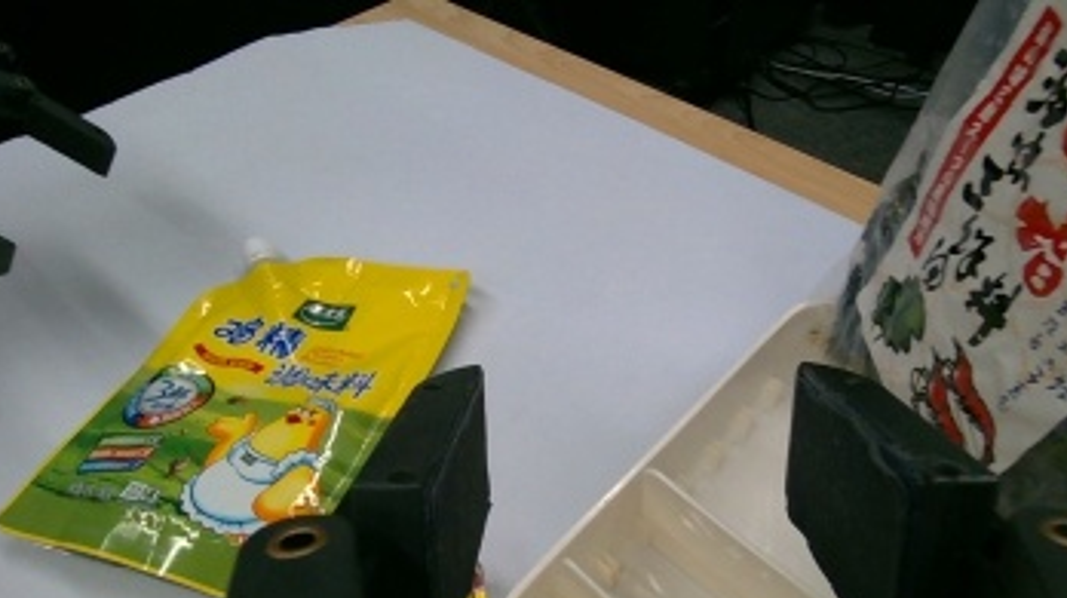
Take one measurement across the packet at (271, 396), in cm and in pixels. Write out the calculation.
Physical size ≈ 20.0 cm
Opposite edges: (118, 562), (393, 265)
Apparent size = √((393 - 118)² + (562 - 265)²) = 405 px
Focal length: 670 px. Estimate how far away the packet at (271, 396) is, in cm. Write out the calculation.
Depth = focal length × physical size / apparent size = 670 × 20.0 / 405 = 33.1 cm
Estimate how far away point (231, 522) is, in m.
0.278
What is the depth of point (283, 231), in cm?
42.9
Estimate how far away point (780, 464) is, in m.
0.317
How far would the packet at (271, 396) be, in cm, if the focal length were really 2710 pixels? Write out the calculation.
Depth = focal length × physical size / apparent size = 2710 × 20.0 / 405 = 133.8 cm
